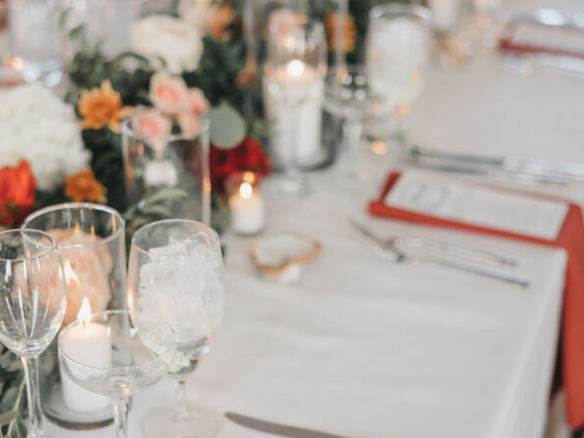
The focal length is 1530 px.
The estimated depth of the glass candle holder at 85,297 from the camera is 1.26 m.
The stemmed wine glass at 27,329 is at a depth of 1.20 m.
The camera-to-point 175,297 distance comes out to 1.22 m.
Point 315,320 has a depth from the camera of 1.46 m.
